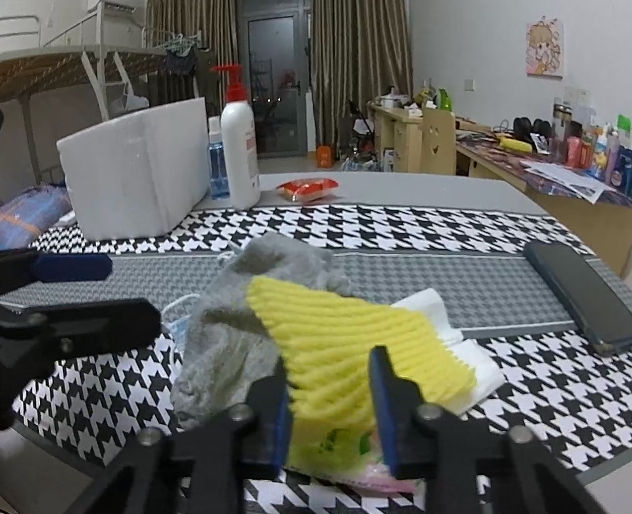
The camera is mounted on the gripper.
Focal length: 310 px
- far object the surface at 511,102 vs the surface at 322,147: The surface at 322,147.
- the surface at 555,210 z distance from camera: 0.542 m.
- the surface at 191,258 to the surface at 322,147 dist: 3.240 m.
